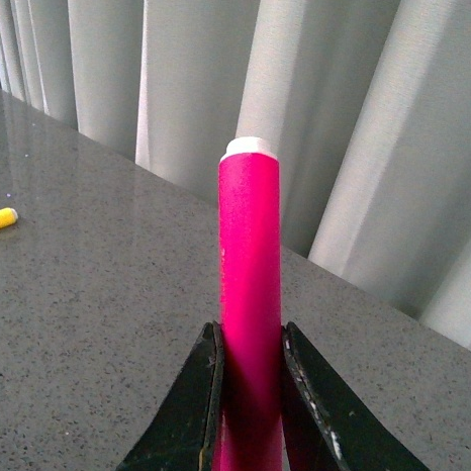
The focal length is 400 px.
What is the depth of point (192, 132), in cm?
48.4
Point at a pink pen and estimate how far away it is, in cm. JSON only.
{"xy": [249, 453], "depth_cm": 8.7}
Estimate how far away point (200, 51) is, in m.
0.420
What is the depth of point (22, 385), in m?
0.262
